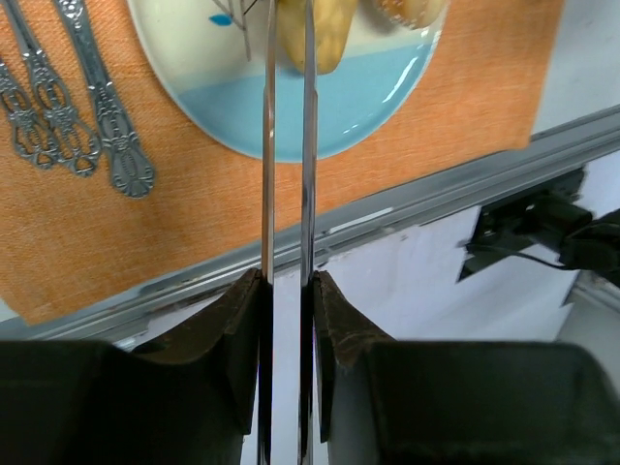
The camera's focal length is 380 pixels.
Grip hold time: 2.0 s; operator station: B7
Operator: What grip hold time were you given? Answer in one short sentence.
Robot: The grip hold time I was given is 2.0 s.
Operator: Find the distance between the plate at (329, 107) and the camera. Roughly is fine.
Robot: 10 inches.
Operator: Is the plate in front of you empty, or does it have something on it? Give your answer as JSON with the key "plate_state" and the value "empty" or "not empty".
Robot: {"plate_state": "not empty"}
Operator: What's the depth to the spot at (329, 29)? Roughly is fine.
Robot: 8 inches.
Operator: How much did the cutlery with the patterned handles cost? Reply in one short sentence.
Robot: I can't tell what the cutlery cost from a photo.
Operator: What's the range from the camera to point (517, 333)? Roughly is fine.
Robot: 29 inches.
Operator: Can you tell me whether point (619, 186) or point (384, 193) is closer to the camera?
Robot: Point (384, 193).
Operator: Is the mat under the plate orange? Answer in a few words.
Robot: Yes, it's orange.
